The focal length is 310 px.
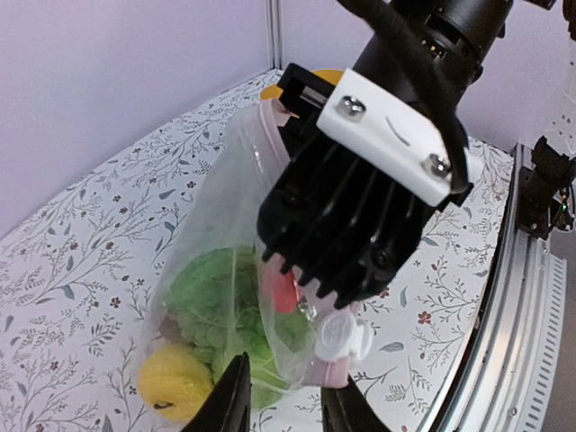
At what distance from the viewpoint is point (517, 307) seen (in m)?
0.32

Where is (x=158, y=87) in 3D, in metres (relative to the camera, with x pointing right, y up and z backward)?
(-0.286, 0.281, -0.616)

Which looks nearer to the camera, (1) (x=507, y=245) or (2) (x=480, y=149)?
(1) (x=507, y=245)

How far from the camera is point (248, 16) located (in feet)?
2.36

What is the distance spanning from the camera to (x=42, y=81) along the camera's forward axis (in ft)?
1.30

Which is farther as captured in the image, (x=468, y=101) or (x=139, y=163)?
(x=468, y=101)

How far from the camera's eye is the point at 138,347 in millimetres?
314

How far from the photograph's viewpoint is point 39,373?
0.27m

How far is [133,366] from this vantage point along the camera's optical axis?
0.30 m

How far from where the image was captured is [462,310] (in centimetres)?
33.4

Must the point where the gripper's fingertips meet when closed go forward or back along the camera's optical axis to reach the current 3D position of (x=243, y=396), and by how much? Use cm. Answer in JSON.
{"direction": "back", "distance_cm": 2.1}

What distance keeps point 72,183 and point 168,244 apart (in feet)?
1.04

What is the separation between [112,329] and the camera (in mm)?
329

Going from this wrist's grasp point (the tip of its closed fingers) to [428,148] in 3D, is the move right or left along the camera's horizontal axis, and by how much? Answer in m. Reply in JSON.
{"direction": "right", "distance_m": 0.037}

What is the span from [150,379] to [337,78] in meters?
0.57

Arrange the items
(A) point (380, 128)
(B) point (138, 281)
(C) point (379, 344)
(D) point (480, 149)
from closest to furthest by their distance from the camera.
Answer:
(A) point (380, 128), (C) point (379, 344), (B) point (138, 281), (D) point (480, 149)

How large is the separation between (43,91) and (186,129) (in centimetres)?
32.0

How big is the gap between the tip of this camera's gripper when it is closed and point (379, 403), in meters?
0.25

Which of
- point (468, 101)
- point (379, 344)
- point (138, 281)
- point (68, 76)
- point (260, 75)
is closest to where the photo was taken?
point (379, 344)

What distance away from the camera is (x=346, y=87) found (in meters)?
0.08

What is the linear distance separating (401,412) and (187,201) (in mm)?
423

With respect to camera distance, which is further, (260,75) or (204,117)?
(260,75)

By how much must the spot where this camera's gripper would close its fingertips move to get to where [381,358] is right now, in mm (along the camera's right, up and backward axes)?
(106, -111, -210)

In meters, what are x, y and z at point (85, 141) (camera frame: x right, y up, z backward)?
(-0.407, 0.144, -0.527)

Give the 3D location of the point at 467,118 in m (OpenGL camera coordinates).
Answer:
(0.452, 0.232, -0.645)

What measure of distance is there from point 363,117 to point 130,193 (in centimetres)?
52.1

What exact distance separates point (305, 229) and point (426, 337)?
1.078 ft
